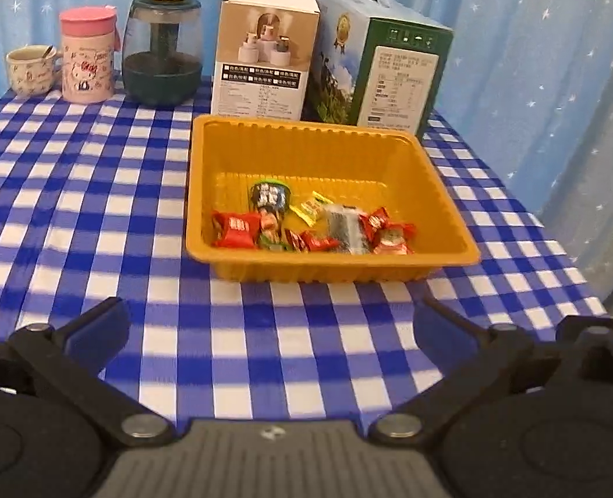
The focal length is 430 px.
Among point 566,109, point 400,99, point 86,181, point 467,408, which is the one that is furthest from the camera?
point 566,109

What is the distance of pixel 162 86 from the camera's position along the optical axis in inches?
22.79

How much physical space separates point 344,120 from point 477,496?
0.549m

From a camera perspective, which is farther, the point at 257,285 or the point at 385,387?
the point at 257,285

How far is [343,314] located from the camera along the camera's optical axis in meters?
0.400

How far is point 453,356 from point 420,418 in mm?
48

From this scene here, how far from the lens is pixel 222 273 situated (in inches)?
15.22

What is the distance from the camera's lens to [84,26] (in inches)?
19.88

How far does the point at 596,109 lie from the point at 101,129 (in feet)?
3.582

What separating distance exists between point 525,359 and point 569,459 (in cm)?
3.6

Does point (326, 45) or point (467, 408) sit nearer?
point (467, 408)

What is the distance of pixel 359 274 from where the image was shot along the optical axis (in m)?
0.412

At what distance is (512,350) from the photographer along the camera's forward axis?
0.085 meters

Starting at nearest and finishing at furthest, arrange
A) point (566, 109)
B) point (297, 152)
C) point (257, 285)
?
point (257, 285)
point (297, 152)
point (566, 109)

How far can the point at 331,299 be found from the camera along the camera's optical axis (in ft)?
1.345

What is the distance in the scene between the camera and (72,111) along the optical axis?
0.552m

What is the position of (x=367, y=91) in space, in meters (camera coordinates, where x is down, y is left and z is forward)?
(-0.199, -0.081, 0.526)

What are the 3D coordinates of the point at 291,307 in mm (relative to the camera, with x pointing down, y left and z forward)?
(53, 13, 392)

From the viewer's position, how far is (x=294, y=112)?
615 mm

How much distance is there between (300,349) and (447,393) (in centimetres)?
29.7

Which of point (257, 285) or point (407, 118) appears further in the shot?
point (407, 118)

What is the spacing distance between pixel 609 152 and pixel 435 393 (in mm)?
1143

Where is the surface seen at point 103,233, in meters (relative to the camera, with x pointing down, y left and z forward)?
(-0.012, 0.202, 0.403)
